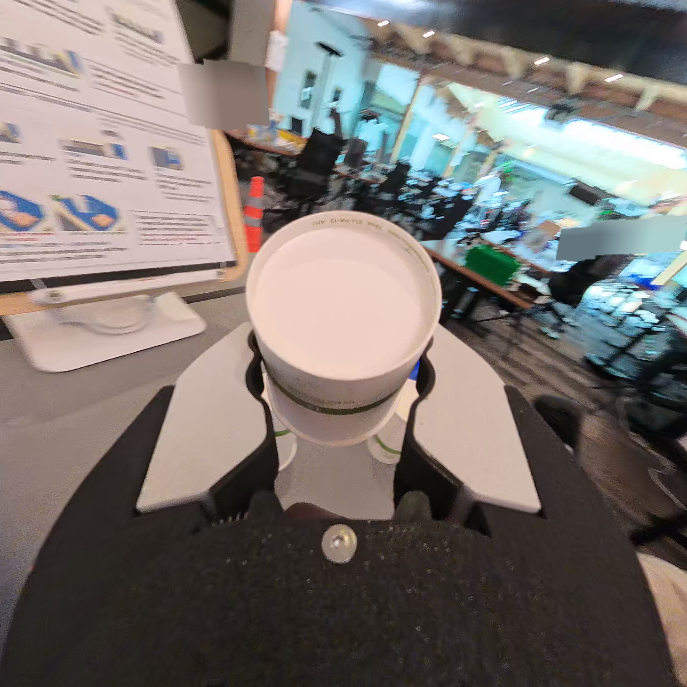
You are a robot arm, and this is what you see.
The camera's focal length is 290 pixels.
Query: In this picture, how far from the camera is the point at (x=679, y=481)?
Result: 201.7 centimeters.
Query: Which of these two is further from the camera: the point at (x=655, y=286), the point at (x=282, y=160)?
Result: The point at (x=655, y=286).
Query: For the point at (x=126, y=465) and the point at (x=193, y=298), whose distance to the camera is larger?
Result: The point at (x=193, y=298).
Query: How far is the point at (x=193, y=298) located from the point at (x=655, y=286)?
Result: 644.3 centimeters.
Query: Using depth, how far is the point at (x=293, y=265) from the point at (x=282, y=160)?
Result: 336.0 centimeters.
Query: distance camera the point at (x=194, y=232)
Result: 42.1 centimeters.
